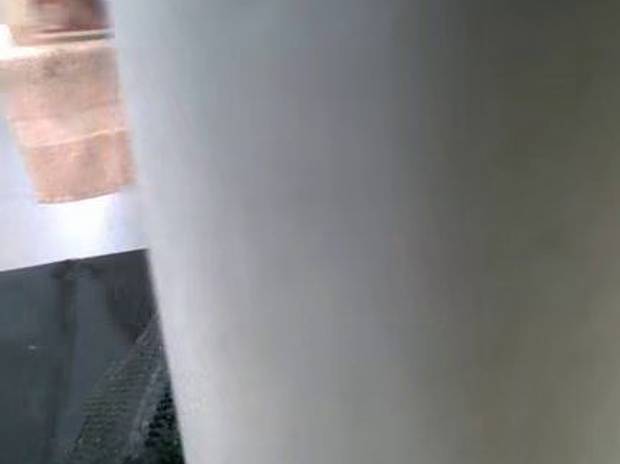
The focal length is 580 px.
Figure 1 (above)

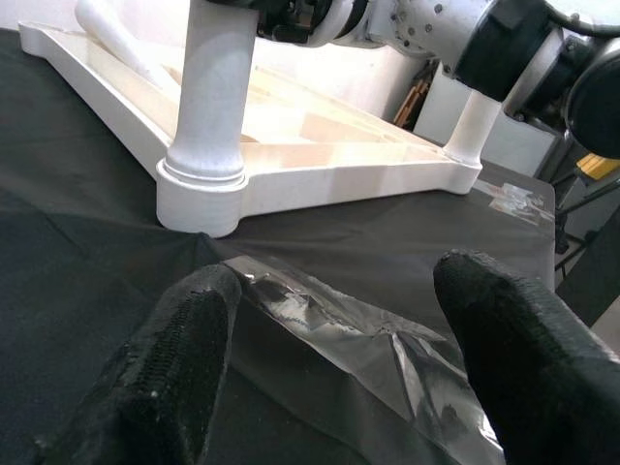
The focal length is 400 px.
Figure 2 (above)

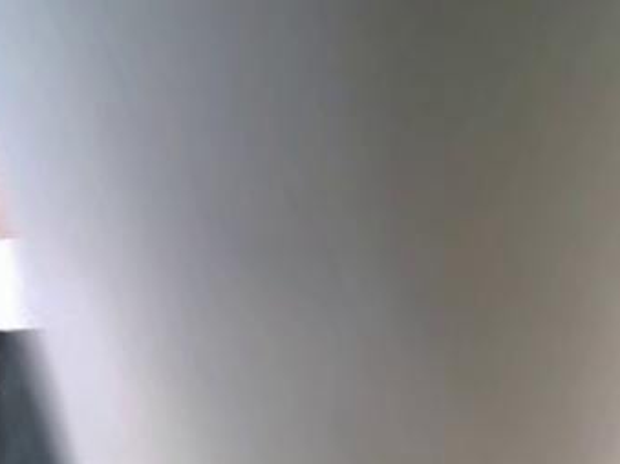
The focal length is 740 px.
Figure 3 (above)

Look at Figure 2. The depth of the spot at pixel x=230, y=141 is 26cm.
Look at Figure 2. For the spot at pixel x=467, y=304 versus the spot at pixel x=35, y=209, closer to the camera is the spot at pixel x=467, y=304.
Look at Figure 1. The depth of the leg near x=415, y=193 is 4cm.
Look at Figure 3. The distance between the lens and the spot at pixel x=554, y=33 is 4cm.
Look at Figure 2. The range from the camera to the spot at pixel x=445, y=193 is 51cm.
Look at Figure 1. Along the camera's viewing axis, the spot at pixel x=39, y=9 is 58cm out.
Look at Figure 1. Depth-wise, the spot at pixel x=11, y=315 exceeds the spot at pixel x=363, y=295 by 26cm.
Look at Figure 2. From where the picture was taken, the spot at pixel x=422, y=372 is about 21cm away.
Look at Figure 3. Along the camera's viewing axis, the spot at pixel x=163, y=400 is 5cm out.
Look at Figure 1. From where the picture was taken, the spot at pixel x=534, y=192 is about 4cm away.
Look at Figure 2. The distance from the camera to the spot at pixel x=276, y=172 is 31cm.
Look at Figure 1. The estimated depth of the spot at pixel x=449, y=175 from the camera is 4cm.
